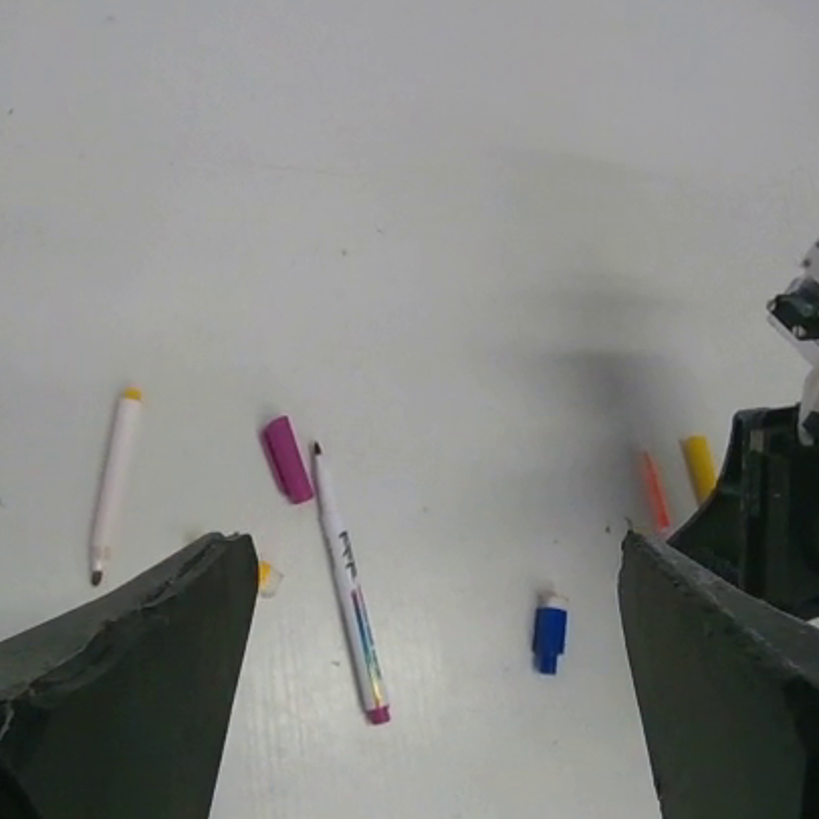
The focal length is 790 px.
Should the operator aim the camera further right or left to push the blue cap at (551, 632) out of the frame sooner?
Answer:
left
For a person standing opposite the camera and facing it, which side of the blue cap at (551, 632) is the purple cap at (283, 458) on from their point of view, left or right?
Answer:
right
